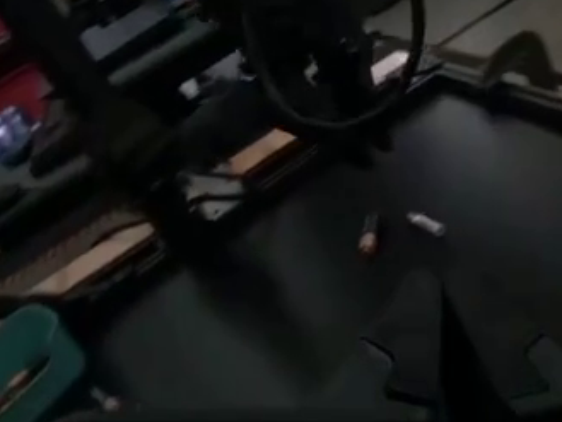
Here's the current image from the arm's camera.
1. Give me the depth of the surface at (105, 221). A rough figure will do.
87 centimetres
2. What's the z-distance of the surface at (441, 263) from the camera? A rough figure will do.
44 centimetres
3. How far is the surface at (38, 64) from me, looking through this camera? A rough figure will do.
55 centimetres
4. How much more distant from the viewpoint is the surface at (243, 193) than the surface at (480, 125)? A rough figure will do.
11 centimetres
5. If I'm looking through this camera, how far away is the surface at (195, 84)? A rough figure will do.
98 centimetres
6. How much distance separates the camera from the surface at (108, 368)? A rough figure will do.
57 centimetres
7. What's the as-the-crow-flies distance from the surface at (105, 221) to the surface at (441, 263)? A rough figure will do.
58 centimetres
